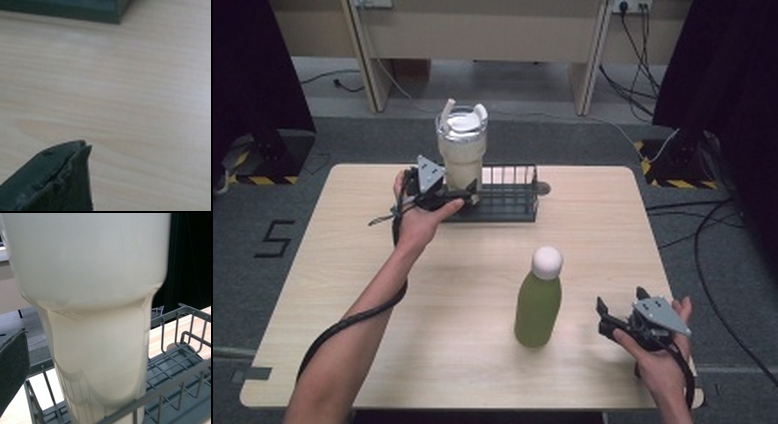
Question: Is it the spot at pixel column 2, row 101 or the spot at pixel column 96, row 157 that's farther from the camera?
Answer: The spot at pixel column 2, row 101.

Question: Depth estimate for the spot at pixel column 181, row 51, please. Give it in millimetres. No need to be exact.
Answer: Approx. 294 mm.

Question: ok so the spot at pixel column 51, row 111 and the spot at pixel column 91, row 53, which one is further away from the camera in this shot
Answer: The spot at pixel column 91, row 53.

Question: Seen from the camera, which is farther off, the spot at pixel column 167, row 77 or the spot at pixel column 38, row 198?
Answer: The spot at pixel column 167, row 77.

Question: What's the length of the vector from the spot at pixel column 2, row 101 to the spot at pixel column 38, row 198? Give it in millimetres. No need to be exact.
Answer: Approx. 194 mm.

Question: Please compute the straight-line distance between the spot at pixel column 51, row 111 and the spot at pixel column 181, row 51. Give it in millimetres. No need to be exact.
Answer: Approx. 115 mm.

